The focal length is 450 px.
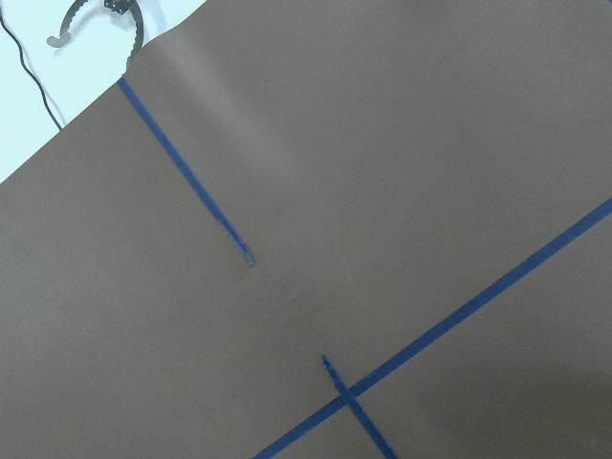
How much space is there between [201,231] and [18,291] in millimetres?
214

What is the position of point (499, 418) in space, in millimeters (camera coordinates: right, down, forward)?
(158, 147, 367)

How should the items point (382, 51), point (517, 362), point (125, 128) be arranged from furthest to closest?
point (125, 128) → point (382, 51) → point (517, 362)

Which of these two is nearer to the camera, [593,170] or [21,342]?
[593,170]

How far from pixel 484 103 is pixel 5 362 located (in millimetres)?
536

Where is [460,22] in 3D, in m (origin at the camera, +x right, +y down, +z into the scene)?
(0.137, -0.192, 0.400)

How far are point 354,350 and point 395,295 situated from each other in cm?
6.1

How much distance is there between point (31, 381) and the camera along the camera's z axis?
0.461 meters

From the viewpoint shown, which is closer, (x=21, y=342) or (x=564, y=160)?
(x=564, y=160)

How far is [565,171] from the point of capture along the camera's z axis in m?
0.372

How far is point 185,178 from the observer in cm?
44.3

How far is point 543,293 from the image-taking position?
0.368m

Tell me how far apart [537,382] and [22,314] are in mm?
497

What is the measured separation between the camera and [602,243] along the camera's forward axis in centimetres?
36.1

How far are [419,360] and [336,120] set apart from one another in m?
0.226

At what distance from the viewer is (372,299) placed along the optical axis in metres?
0.396

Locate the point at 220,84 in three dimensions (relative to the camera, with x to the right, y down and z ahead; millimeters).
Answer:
(-84, -151, 443)

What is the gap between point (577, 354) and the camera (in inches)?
14.12

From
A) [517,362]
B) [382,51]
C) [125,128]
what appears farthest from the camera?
[125,128]

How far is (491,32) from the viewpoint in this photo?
394mm

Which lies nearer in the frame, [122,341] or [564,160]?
[564,160]

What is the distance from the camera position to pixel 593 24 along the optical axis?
1.236 ft

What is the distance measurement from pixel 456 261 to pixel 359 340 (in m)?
0.109
